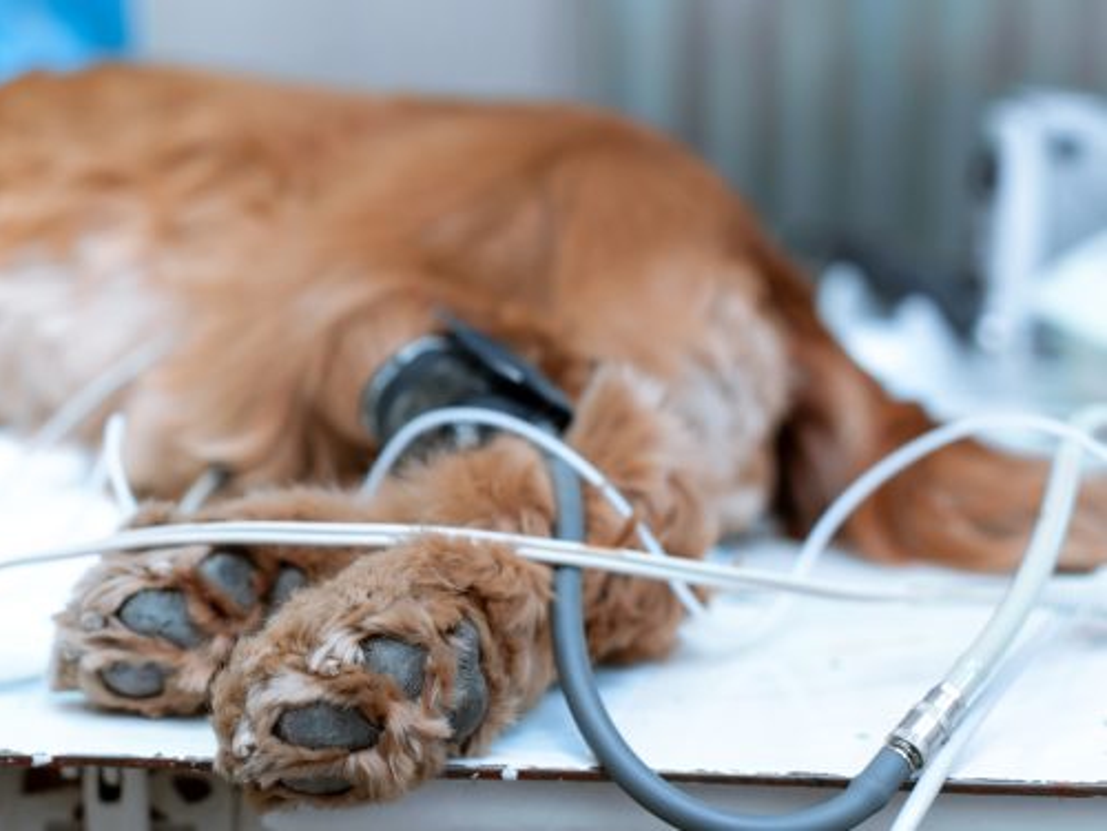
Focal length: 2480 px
Can you estimate how far the spot at x=220, y=364 is from the blood pressure cuff @ x=459, y=384?
[A] 10.5 inches [B] 33.8 inches [C] 5.8 inches [D] 18.8 inches
Answer:
C
Depth estimate for the blood pressure cuff @ x=459, y=384, please.
[A] 5.7 inches [B] 17.2 inches [C] 9.9 inches [D] 29.8 inches
Answer:
D
Work out how far the spot at x=213, y=555 is from the camera's viewpoint.
[A] 66.6 inches [B] 106.2 inches [C] 26.2 inches [D] 41.8 inches
Answer:
C
How much distance separates the camera from the spot at x=266, y=111?
[A] 40.2 inches [B] 22.9 inches
Answer:
A
